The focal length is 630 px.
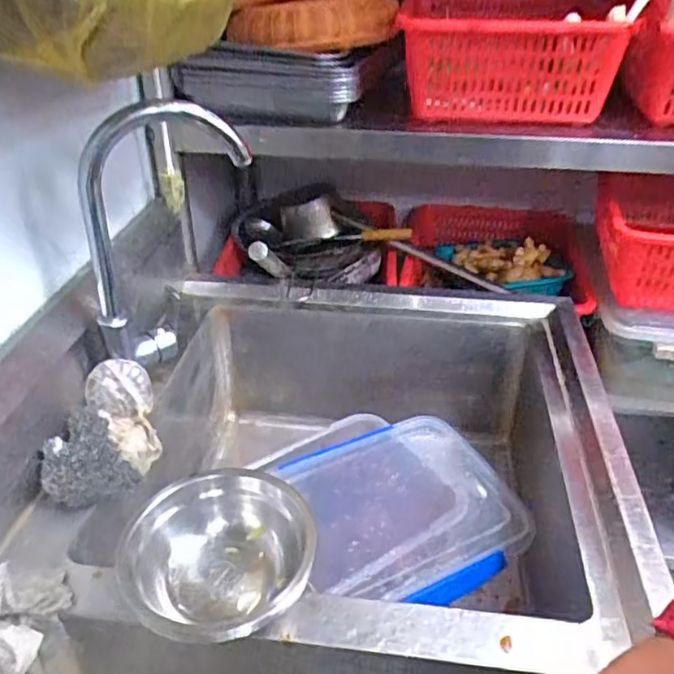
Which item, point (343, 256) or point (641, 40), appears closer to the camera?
point (641, 40)

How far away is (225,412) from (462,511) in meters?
0.505

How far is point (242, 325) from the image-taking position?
106.5cm

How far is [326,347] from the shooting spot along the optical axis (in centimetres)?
107.9

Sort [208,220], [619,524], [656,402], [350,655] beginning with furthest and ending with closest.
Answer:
[208,220] → [656,402] → [619,524] → [350,655]

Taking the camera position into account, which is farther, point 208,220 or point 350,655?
point 208,220

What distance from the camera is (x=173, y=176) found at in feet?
3.196

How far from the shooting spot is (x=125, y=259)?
0.898m

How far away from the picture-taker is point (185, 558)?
0.586 meters

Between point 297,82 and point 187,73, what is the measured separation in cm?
17.9

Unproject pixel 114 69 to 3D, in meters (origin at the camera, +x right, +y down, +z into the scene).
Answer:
(-0.205, -0.248, 0.579)

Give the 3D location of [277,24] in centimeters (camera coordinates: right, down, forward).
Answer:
(-8.6, -45.0, 90.1)

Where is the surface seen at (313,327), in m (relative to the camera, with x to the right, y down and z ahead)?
(-0.039, -0.016, 1.053)

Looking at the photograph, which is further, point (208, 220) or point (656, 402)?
point (208, 220)

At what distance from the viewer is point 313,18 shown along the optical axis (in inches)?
36.80

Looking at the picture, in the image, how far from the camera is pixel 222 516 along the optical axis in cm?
62.2

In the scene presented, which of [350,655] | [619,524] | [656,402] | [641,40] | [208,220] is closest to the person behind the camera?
[350,655]

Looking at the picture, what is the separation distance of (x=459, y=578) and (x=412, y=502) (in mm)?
129

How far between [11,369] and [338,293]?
0.542 meters

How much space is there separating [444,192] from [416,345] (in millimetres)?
537

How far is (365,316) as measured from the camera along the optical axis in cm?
103.6

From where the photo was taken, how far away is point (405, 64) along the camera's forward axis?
1.048 m

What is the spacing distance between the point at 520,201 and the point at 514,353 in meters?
0.613
